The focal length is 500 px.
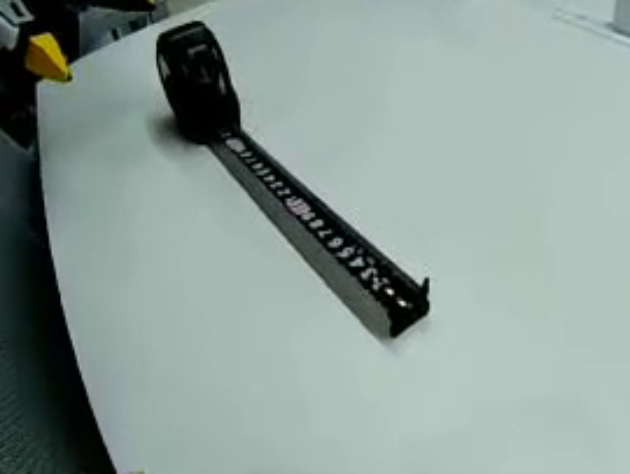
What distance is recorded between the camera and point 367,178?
1.029 feet

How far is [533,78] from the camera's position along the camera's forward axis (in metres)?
0.39

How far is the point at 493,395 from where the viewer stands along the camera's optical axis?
19.3 cm

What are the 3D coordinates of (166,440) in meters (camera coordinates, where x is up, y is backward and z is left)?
(-0.089, -0.205, 0.071)

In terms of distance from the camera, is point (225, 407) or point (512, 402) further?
point (225, 407)

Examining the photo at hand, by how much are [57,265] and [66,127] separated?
0.742ft

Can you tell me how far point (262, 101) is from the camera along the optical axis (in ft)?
1.36

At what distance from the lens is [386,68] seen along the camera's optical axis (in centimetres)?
43.0

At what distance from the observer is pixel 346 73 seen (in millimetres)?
432

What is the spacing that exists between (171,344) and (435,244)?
150mm

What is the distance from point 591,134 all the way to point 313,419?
0.28 meters

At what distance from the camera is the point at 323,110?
0.39 meters

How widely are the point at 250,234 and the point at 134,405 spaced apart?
12.1 centimetres

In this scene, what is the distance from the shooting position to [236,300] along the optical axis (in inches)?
10.16

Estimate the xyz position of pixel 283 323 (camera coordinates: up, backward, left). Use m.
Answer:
(-0.042, -0.242, 0.016)

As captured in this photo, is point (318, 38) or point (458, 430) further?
point (318, 38)

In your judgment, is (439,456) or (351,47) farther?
(351,47)

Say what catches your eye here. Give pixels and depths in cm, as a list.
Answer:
- tape measure (197,78): 35.9 cm
